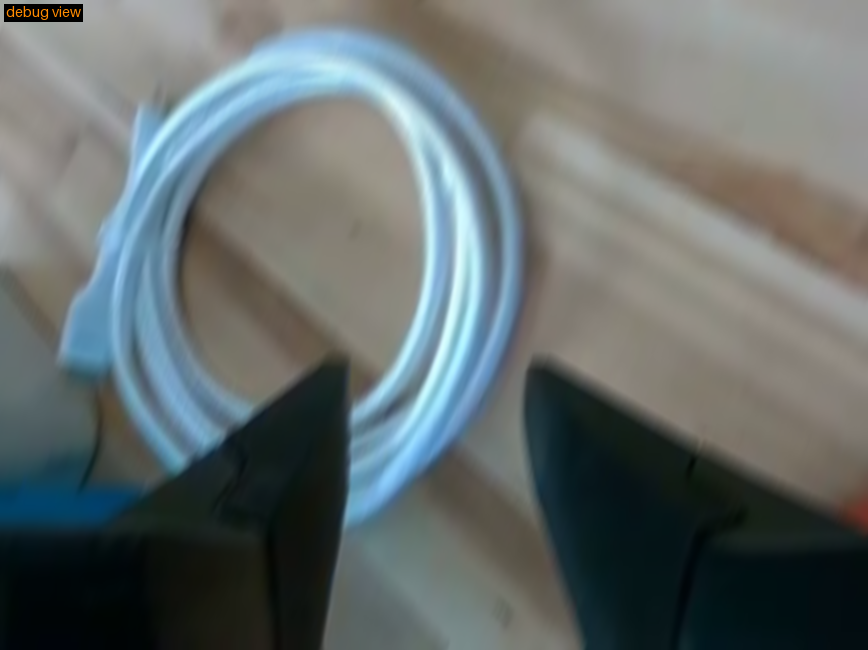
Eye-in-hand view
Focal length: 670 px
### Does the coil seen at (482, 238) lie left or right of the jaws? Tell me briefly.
The coil seen at (482, 238)? right.

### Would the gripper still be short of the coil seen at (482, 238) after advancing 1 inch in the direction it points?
Yes

